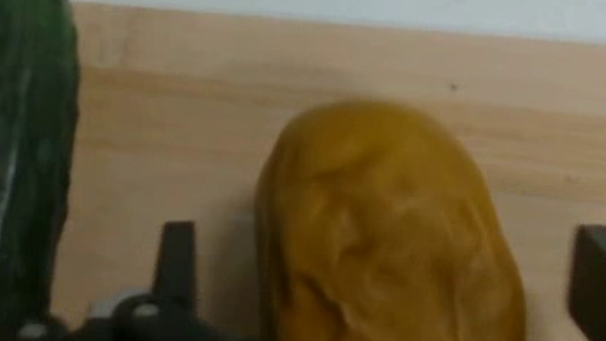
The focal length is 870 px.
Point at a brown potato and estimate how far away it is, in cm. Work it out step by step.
Location: (392, 281)
Edge pixels: (259, 251), (504, 240)
Size in pixels = sqrt((504 - 259)^2 + (251 - 240)^2) = 245 px
True size: about 5.0 cm
Depth = focal length * true size / size in pixels = 870 * 5.0 / 245 = 17.8 cm
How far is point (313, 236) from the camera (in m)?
0.17
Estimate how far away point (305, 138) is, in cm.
19.1
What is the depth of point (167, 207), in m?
0.23
